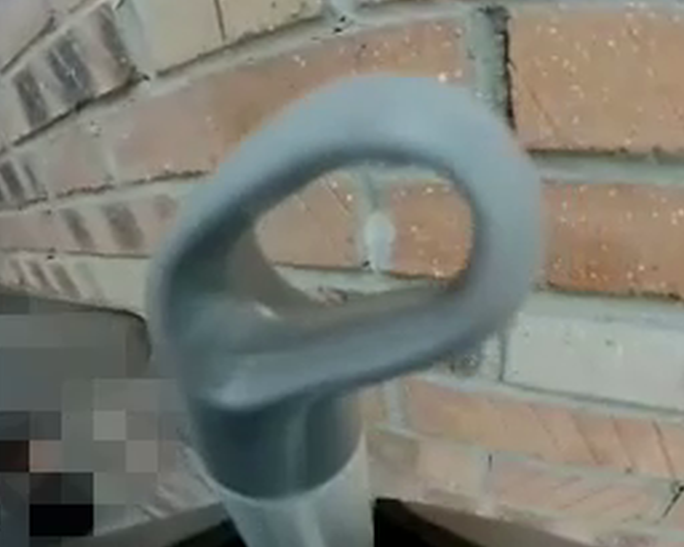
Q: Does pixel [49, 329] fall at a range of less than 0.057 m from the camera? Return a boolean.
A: False
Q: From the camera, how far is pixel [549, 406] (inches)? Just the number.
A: 7.6
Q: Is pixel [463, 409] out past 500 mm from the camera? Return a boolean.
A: False
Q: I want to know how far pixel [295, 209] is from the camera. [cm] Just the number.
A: 20.4
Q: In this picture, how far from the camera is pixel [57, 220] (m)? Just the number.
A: 0.339
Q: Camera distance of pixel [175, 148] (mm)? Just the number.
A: 220
